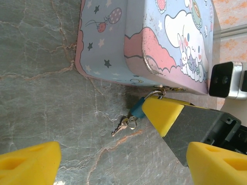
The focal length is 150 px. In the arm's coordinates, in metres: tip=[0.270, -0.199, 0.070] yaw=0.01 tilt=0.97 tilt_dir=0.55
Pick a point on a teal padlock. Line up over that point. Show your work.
Teal padlock: pixel (136, 109)
Spot straight below the gripper: (70, 132)
Error right in the image ≈ 0.080 m
Error up in the image ≈ 0.012 m
Image right, in the arm's axes = (cos(yaw), sin(yaw)) = (cos(0.01), sin(0.01)) = (1.000, 0.010)
Image up, in the arm's axes = (-sin(yaw), cos(yaw)) = (-0.010, 1.000)
Move = error right × image right + error up × image up = 0.080 × (1.000, 0.010) + 0.012 × (-0.010, 1.000) = (0.080, 0.013) m
New position = tip + move = (0.270, -0.199) + (0.080, 0.013) = (0.350, -0.186) m
Length of the move = √(0.080² + 0.013²) = 0.081 m
Lined up before moving (within 0.02 m)? 0.081 ≥ 0.02, so no
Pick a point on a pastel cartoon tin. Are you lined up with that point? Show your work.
Pastel cartoon tin: pixel (169, 34)
Spot straight below the gripper: (70, 132)
Error right in the image ≈ 0.035 m
Error up in the image ≈ 0.076 m
Image right, in the arm's axes = (cos(yaw), sin(yaw)) = (cos(0.01), sin(0.01)) = (1.000, 0.010)
Image up, in the arm's axes = (-sin(yaw), cos(yaw)) = (-0.010, 1.000)
Move = error right × image right + error up × image up = 0.035 × (1.000, 0.010) + 0.076 × (-0.010, 1.000) = (0.034, 0.076) m
New position = tip + move = (0.270, -0.199) + (0.034, 0.076) = (0.304, -0.123) m
Length of the move = √(0.034² + 0.076²) = 0.083 m
Lined up (within 0.02 m)? 0.083 ≥ 0.02, so no
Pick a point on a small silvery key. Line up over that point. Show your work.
Small silvery key: pixel (119, 129)
Spot straight below the gripper: (70, 132)
Error right in the image ≈ 0.064 m
Error up in the image ≈ -0.010 m
Image right, in the arm's axes = (cos(yaw), sin(yaw)) = (cos(0.01), sin(0.01)) = (1.000, 0.010)
Image up, in the arm's axes = (-sin(yaw), cos(yaw)) = (-0.010, 1.000)
Move = error right × image right + error up × image up = 0.064 × (1.000, 0.010) + (-0.010) × (-0.010, 1.000) = (0.064, -0.009) m
New position = tip + move = (0.270, -0.199) + (0.064, -0.009) = (0.334, -0.208) m
Length of the move = √(0.064² + (-0.009)²) = 0.065 m
Lined up before moving (within 0.02 m)? 0.065 ≥ 0.02, so no
